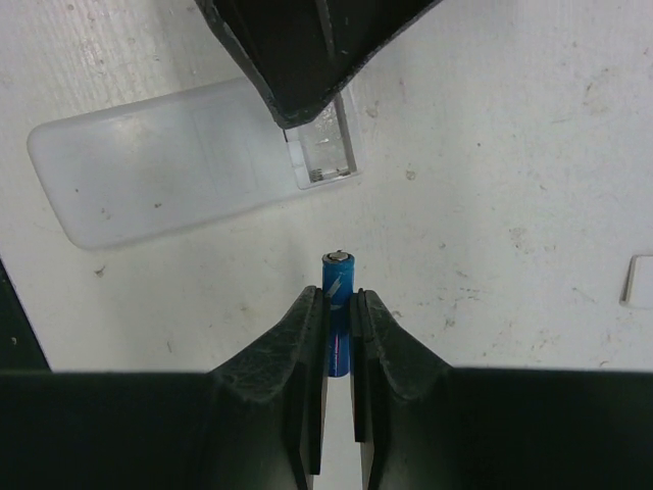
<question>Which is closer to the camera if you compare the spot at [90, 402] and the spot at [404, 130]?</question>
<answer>the spot at [90, 402]</answer>
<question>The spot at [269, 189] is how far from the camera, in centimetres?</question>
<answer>~19.6 cm</answer>
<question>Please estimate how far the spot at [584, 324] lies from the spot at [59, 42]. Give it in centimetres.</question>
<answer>~31.3 cm</answer>
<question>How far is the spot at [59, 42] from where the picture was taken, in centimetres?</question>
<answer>~18.1 cm</answer>
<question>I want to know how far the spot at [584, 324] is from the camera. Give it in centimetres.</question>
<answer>~27.1 cm</answer>
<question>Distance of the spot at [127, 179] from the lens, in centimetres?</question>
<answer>~18.4 cm</answer>
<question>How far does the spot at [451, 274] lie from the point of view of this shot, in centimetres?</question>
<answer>~24.4 cm</answer>
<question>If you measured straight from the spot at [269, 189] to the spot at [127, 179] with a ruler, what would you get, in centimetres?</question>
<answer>~5.8 cm</answer>
